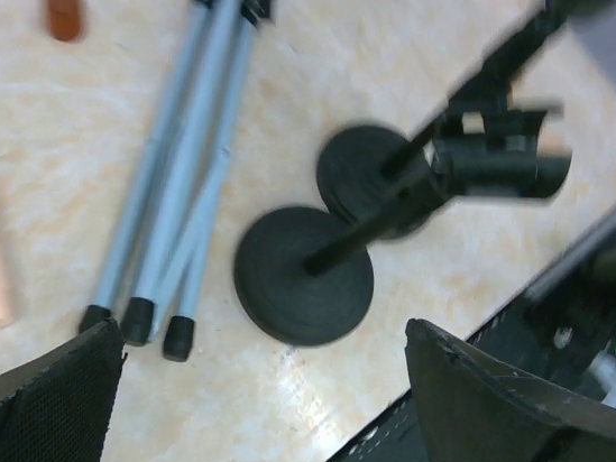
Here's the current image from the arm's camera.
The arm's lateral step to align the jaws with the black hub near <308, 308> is 3.1 cm right.
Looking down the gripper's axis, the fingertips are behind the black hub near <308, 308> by 12.5 cm.
